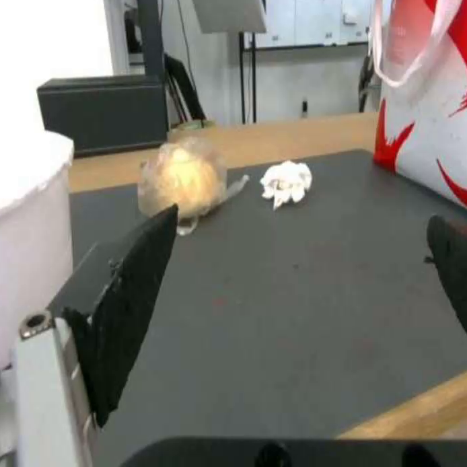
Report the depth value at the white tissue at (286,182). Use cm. 40.3 centimeters.
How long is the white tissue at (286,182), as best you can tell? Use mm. 62 millimeters.
